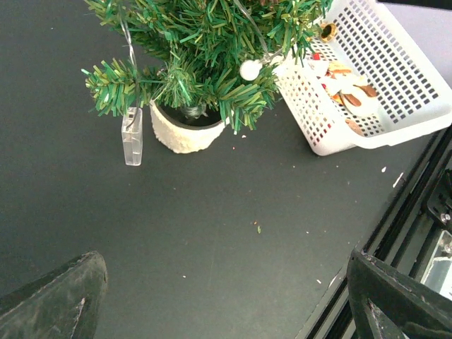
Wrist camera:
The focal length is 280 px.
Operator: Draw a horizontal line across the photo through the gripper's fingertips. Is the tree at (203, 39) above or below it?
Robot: Above
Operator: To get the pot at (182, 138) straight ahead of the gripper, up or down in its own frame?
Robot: Down
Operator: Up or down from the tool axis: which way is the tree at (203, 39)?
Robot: Up
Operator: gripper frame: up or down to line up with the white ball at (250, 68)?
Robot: Up
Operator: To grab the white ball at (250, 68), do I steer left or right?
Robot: Right
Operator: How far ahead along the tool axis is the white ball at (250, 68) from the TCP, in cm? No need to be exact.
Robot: 15 cm
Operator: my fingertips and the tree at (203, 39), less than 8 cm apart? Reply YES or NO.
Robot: NO
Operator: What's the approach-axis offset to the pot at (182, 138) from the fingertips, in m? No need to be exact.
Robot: 0.24 m
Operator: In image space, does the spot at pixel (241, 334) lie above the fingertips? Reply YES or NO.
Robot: NO
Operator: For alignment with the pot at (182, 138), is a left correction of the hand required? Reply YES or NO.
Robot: YES
